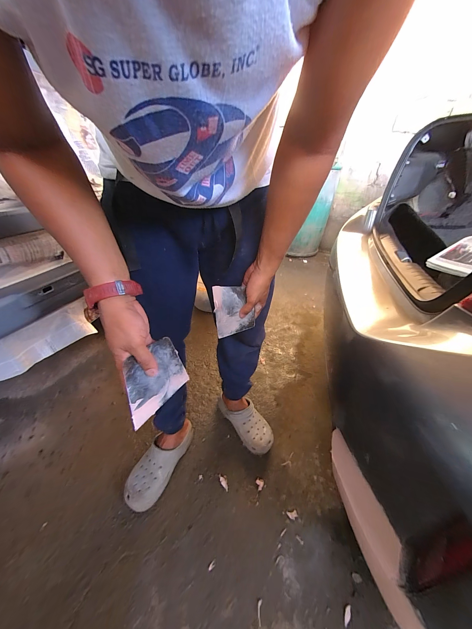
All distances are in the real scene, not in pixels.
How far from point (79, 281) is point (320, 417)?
1051 mm

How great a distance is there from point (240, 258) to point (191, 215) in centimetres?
14.7

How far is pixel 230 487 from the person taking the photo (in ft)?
2.409

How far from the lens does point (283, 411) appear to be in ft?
3.212

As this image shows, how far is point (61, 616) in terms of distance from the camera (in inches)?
20.27

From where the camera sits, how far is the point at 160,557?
0.595m

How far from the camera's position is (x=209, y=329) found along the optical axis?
4.535 ft

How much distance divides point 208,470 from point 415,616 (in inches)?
23.35

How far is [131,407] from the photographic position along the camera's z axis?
326 millimetres

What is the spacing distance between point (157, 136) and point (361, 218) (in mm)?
1107

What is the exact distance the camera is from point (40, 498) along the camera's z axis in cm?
68.5

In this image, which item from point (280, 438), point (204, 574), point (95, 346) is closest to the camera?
point (204, 574)

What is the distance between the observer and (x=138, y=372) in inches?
13.73

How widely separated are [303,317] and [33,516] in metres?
1.508

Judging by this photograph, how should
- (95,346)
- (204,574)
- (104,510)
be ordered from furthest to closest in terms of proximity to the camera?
1. (95,346)
2. (104,510)
3. (204,574)

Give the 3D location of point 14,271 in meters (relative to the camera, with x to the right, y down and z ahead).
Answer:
(-0.603, -0.117, 0.619)

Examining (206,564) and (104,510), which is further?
(104,510)

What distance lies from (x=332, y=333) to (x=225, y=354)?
13.68 inches

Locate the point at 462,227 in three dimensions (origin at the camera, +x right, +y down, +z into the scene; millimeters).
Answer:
(968, -374, 971)

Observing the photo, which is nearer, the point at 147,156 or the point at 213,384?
the point at 147,156

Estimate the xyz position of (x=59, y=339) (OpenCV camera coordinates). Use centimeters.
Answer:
(-66.2, 9.5, 85.1)

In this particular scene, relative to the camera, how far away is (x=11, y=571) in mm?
564

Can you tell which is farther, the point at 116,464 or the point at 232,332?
the point at 116,464
